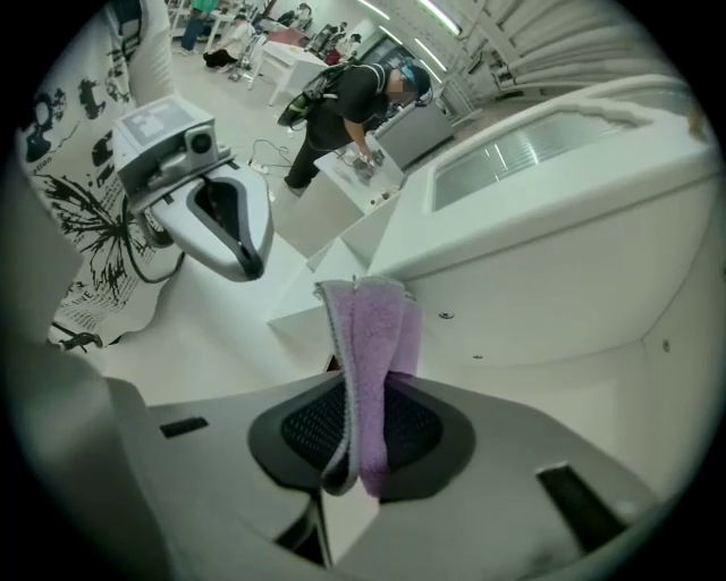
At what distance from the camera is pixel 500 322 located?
5.70 inches

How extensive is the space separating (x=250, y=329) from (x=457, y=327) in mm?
571

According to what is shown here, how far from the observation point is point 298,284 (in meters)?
0.636

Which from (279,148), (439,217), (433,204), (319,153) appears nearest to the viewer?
(439,217)

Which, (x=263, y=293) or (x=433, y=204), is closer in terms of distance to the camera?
(x=433, y=204)

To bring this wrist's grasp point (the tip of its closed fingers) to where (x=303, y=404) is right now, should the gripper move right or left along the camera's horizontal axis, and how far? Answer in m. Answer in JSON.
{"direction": "left", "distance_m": 0.018}

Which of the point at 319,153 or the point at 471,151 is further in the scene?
the point at 319,153

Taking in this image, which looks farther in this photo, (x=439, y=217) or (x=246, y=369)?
(x=246, y=369)

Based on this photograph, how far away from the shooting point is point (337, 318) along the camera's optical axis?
0.313 feet

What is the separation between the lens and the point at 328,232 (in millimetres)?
1262

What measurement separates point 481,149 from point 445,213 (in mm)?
196

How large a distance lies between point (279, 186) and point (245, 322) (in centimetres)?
165.3

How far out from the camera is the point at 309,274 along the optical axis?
674 mm

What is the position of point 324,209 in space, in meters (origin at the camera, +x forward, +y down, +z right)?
(1.130, -0.557, -0.274)

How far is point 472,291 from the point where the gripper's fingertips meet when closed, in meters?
0.111

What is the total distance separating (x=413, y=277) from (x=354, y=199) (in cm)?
107.6

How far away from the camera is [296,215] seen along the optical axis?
124.1 centimetres

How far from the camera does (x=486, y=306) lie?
0.136m

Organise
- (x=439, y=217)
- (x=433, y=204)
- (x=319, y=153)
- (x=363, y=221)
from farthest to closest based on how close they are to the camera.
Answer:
1. (x=319, y=153)
2. (x=363, y=221)
3. (x=433, y=204)
4. (x=439, y=217)

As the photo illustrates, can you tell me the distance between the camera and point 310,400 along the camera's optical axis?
0.065m

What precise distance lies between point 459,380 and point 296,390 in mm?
282

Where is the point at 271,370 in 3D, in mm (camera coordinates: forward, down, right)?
(493, 274, -305)

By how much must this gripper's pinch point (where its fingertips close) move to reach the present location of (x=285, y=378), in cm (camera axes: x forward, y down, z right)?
(40.7, 25.7, -26.1)

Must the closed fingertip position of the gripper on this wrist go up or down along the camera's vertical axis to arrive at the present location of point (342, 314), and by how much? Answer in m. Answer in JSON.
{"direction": "up", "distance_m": 0.038}

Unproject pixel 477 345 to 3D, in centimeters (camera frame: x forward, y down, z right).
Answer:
(19.1, 7.5, 14.7)

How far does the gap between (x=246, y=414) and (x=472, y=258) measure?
147mm

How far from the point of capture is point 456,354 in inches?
8.92
